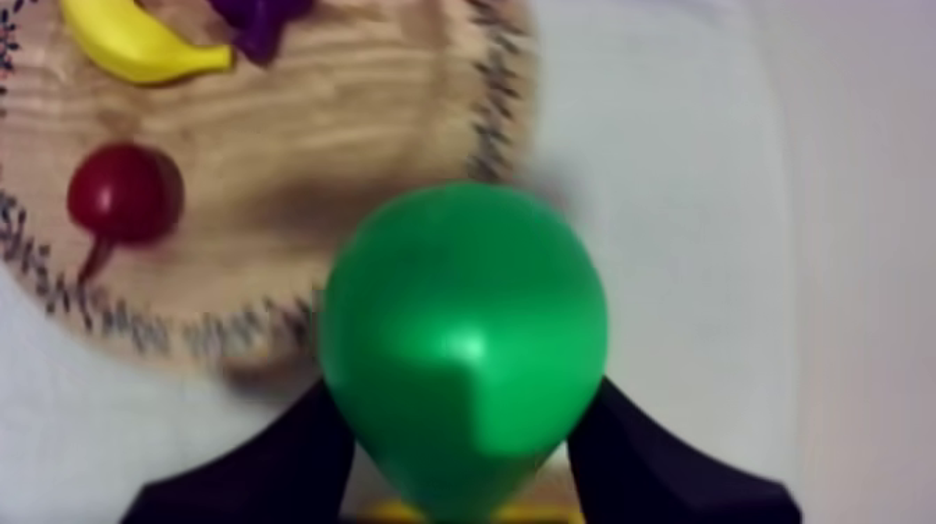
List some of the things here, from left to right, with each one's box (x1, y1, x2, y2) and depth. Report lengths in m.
round wooden board: [0, 0, 535, 372]; 0.243 m
yellow toy banana: [61, 0, 234, 84]; 0.182 m
red toy cherry: [67, 144, 182, 284]; 0.176 m

